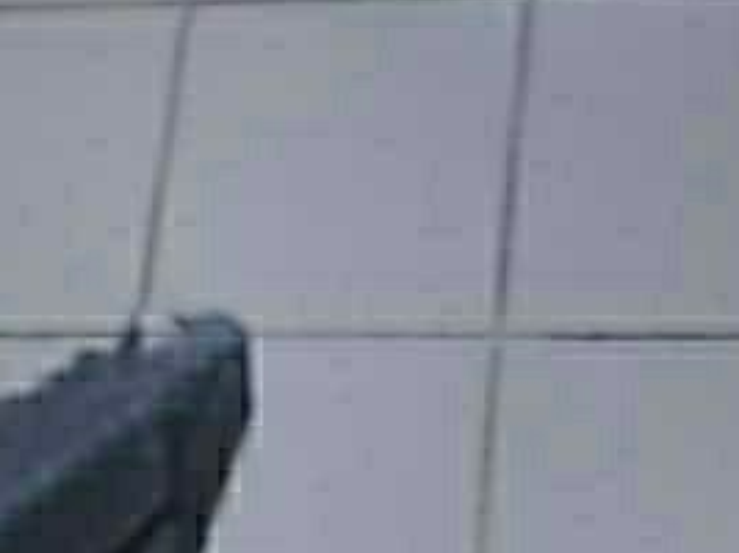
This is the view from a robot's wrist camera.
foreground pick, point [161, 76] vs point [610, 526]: point [610, 526]
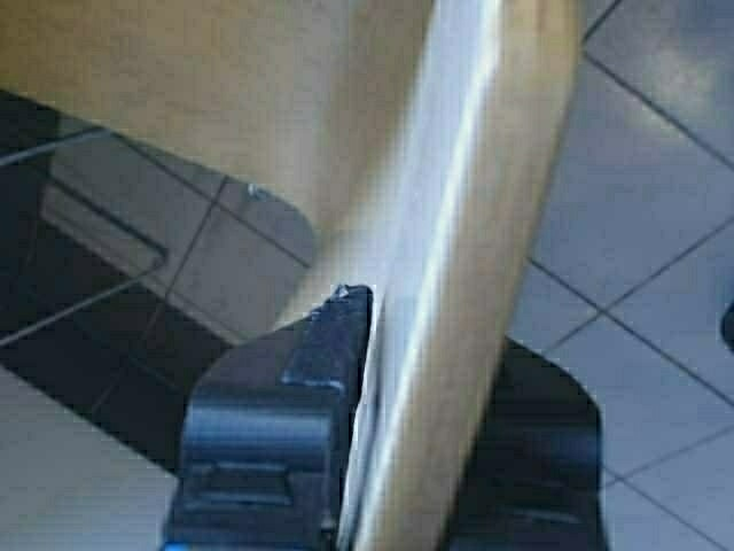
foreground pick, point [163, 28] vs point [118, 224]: point [163, 28]
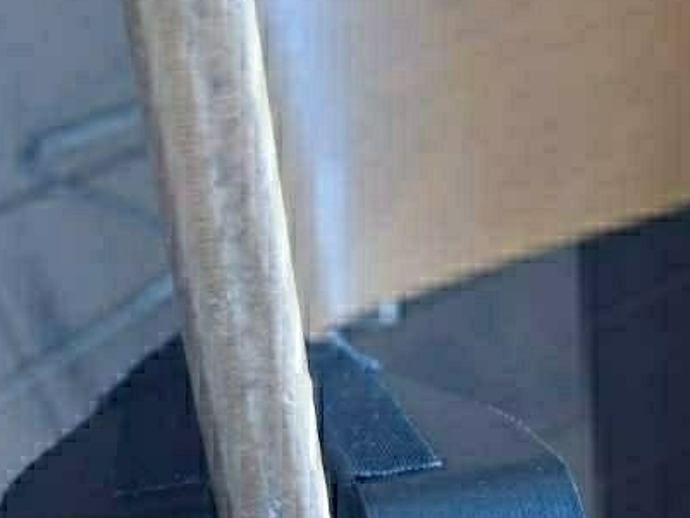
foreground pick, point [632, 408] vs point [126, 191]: point [126, 191]
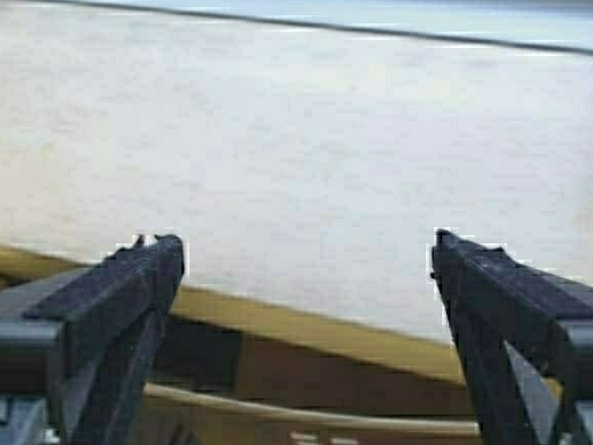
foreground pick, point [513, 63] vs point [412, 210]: point [412, 210]
